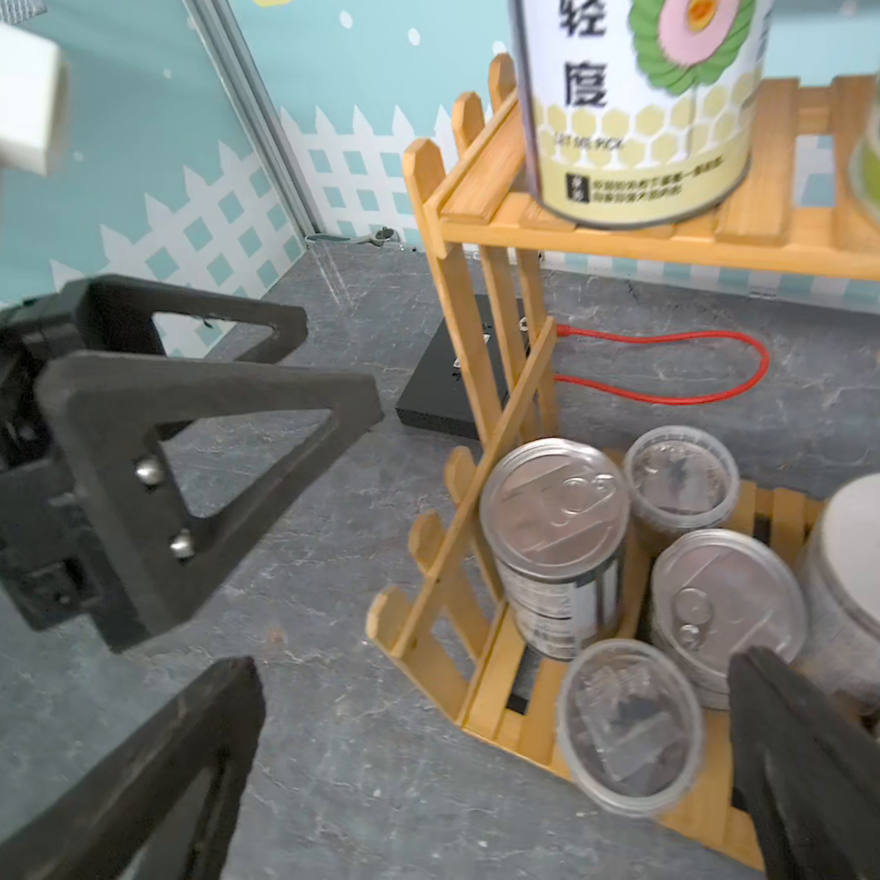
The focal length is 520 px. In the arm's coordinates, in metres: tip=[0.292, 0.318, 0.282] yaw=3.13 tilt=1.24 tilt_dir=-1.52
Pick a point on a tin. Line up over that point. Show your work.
Tin: pixel (640, 29)
Going straight down, the gripper lands at: (579, 865)
Offset right in the image ~ 0.046 m
Offset up in the image ~ 0.118 m
Image right, in the arm's axes = (cos(yaw), sin(yaw)) = (cos(3.13), sin(3.13)) = (-1.000, 0.012)
Image up, in the arm's axes = (-sin(yaw), cos(yaw)) = (-0.012, -1.000)
Move = offset right * image right + offset up * image up = 0.046 * (-1.000, 0.012) + 0.118 * (-0.012, -1.000) = (-0.047, -0.117) m
Goal = tip + move = (0.292, 0.318) + (-0.047, -0.117) = (0.245, 0.201) m
Distance to move = sqrt((-0.047)**2 + (-0.117)**2) = 0.126 m
Lined up before moving (within 0.02 m)? 0.126 >= 0.02, so no
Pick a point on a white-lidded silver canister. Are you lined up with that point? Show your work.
White-lidded silver canister: pixel (552, 510)
Going straight down, the gripper lands at: (579, 865)
Offset right in the image ~ 0.007 m, ignoring height (the point only appears left of the landing spot because of the viewpoint)
Offset up in the image ~ 0.124 m
Image right, in the arm's axes = (cos(yaw), sin(yaw)) = (cos(3.13), sin(3.13)) = (-1.000, 0.012)
Image up, in the arm's axes = (-sin(yaw), cos(yaw)) = (-0.012, -1.000)
Move = offset right * image right + offset up * image up = 0.007 * (-1.000, 0.012) + 0.124 * (-0.012, -1.000) = (-0.008, -0.124) m
Goal = tip + move = (0.292, 0.318) + (-0.008, -0.124) = (0.284, 0.194) m
Distance to move = sqrt((-0.008)**2 + (-0.124)**2) = 0.124 m
Lined up (within 0.02 m)? 0.124 >= 0.02, so no
